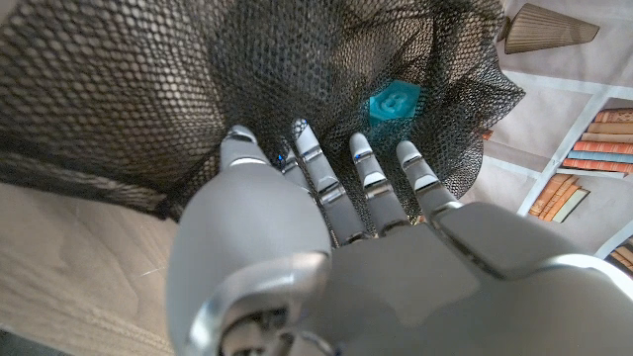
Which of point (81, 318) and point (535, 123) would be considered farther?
point (535, 123)

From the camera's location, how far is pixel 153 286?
0.147 metres

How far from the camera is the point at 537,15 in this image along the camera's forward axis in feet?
1.334

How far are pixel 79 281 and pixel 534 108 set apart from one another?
0.723 m

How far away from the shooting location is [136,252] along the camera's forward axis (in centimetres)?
13.0

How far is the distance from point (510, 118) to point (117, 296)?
717 millimetres

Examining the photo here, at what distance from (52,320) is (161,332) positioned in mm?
72

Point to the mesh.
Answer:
(148,89)

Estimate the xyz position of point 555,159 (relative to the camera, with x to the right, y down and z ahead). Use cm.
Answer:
(54.2, -4.8, 49.0)

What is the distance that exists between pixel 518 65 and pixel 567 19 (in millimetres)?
83

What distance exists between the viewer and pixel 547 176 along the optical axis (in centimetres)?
51.6

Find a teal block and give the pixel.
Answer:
(394, 102)

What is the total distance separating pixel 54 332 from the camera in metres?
0.115

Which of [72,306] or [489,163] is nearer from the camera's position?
[72,306]

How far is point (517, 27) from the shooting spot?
432mm

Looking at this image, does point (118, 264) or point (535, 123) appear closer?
point (118, 264)

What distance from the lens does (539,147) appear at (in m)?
0.500

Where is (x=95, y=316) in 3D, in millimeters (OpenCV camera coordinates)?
(-125, 71, 128)

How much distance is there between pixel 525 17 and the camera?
0.419 m
